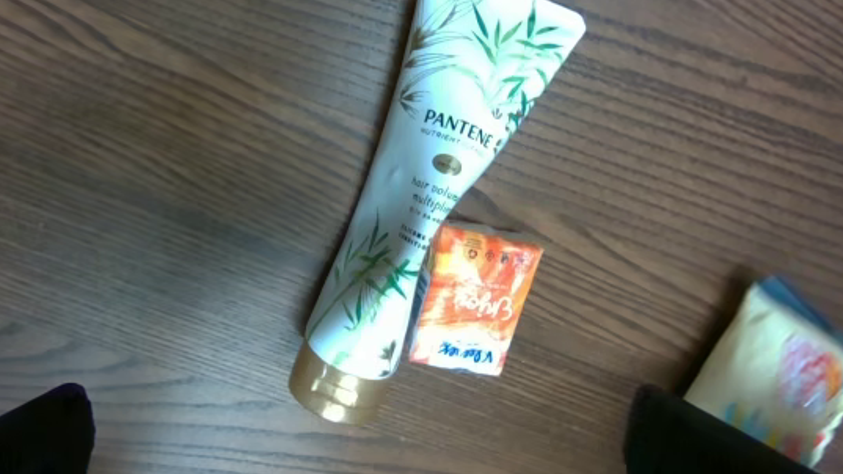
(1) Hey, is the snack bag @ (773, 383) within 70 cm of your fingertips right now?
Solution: Yes
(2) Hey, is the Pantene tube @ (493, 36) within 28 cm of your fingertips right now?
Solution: Yes
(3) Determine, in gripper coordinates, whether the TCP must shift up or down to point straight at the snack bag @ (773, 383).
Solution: Down
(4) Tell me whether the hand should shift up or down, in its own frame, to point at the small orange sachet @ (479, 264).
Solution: Down
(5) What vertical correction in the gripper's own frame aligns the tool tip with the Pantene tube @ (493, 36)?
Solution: Up: 5.2 cm
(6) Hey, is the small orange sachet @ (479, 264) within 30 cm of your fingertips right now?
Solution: Yes
